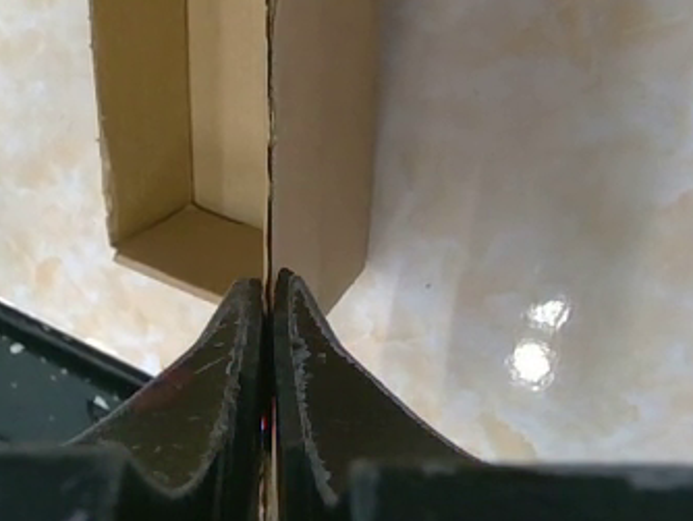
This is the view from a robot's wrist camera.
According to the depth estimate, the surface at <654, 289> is 28.8 cm from the camera.
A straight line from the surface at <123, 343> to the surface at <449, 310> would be 18.0 cm long.
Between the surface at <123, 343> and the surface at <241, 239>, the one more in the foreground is the surface at <241, 239>.
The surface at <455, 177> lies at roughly 31.0 cm from the camera.
